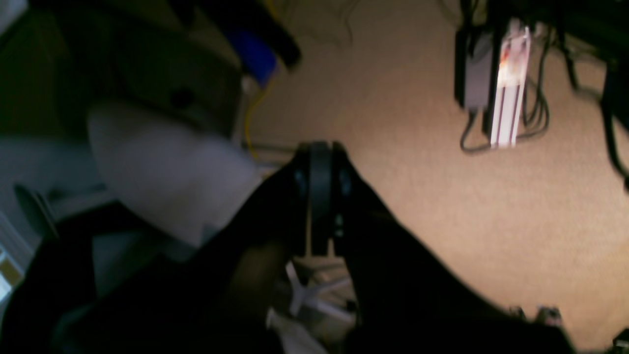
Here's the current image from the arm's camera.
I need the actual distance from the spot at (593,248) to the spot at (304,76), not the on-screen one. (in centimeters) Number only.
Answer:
121.7
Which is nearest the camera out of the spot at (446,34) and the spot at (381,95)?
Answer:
spot at (446,34)
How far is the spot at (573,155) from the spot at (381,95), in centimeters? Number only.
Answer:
61.9
